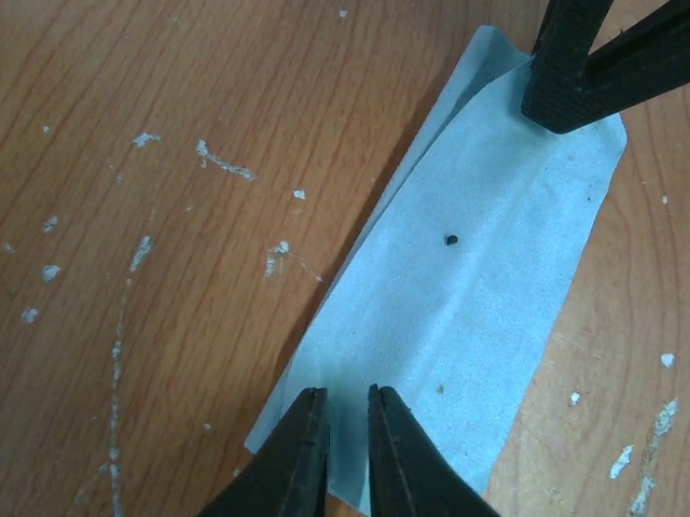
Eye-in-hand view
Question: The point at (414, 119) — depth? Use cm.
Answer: 13.0 centimetres

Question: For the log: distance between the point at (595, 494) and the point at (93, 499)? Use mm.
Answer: 128 millimetres

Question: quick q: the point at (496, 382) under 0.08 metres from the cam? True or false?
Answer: false

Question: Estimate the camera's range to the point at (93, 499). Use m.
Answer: 0.103 metres

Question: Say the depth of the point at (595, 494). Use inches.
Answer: 4.3 inches

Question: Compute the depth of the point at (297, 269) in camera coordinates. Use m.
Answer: 0.118 metres

